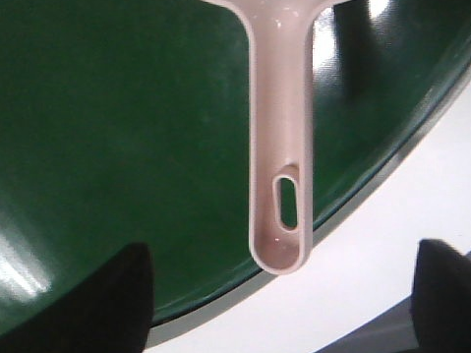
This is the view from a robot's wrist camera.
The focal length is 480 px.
Given the gripper's current pointing direction, how far ahead of the fingertips is the handle at (280, 29)? Measure in cm. Roughly is fine. Return JSON. Answer: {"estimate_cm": 14}
wrist camera vertical offset from the gripper's centerline to the handle at (280, 29)
Measure in cm. Roughly is fine. Return JSON. Count up as positive. Answer: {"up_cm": 4}
